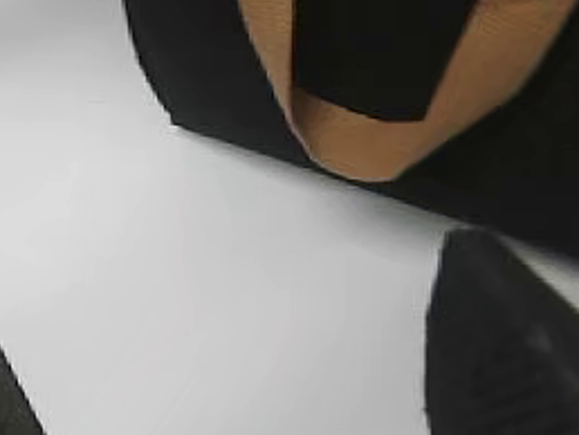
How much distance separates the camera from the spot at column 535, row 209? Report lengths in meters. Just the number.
0.388
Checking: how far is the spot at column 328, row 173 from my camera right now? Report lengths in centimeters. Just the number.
44.1
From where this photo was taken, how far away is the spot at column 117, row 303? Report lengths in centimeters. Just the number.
42.7
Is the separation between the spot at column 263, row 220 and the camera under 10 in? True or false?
False.
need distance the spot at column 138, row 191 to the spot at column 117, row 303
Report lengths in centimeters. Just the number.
5.2
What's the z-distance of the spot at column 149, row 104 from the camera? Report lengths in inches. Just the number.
18.9
